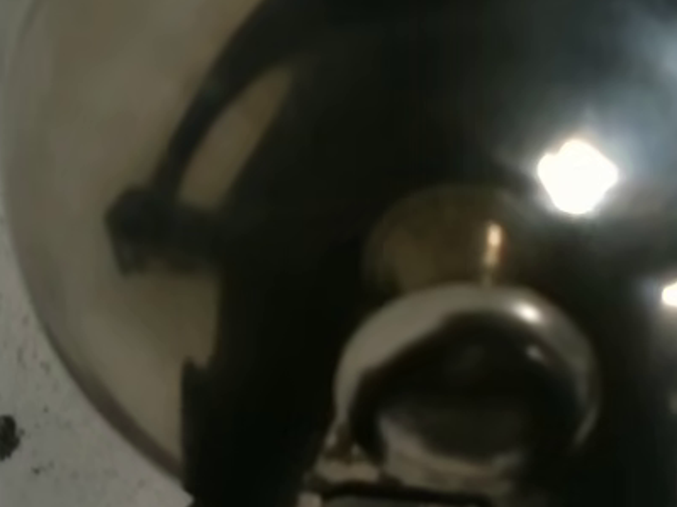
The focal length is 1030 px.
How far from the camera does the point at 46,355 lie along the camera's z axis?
19.5cm

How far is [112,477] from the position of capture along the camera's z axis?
205mm

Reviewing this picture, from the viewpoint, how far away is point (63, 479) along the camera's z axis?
0.675 feet

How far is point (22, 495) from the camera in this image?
0.208m

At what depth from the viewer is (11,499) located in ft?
0.684

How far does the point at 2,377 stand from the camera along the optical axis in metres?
0.198

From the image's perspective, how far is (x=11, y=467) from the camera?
0.205m
